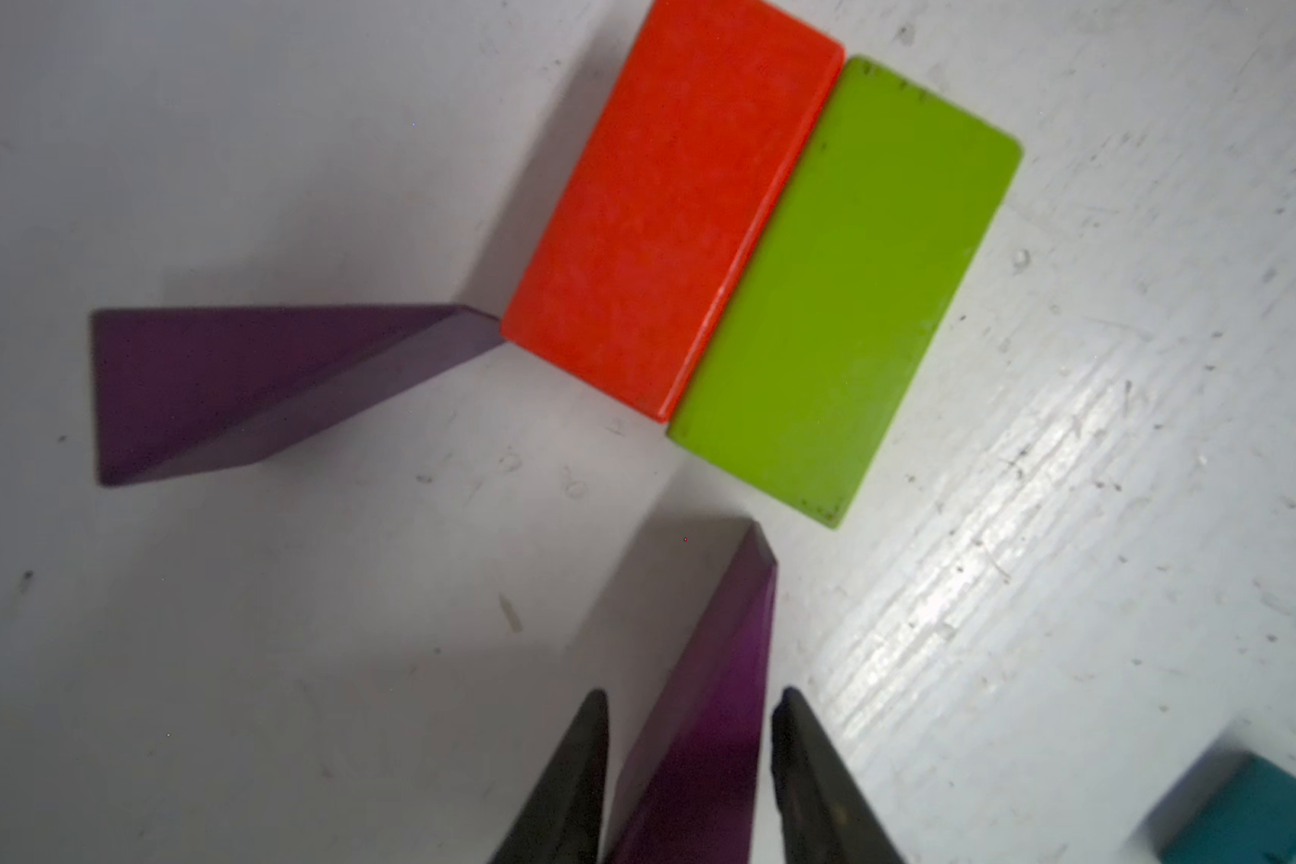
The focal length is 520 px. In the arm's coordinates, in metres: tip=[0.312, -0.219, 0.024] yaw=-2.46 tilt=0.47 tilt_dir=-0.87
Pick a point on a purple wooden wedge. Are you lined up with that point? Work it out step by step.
Purple wooden wedge: at (218, 386)
Where the gripper would land: (691, 710)
Offset right in the image: about -0.072 m
Offset up in the image: about 0.056 m
Image right, in the arm's axes = (cos(yaw), sin(yaw)) = (cos(-2.46), sin(-2.46)) = (-0.777, -0.630)
Image up, in the arm's axes = (-sin(yaw), cos(yaw)) = (0.630, -0.777)
Move = offset right * image right + offset up * image up = -0.072 * (-0.777, -0.630) + 0.056 * (0.630, -0.777) = (0.091, 0.002) m
Goal = tip + move = (0.312, -0.219) + (0.091, 0.002) = (0.403, -0.217) m
Length of the move = sqrt(0.091^2 + 0.002^2) = 0.091 m
Lined up (within 0.02 m)? 0.091 >= 0.02, so no
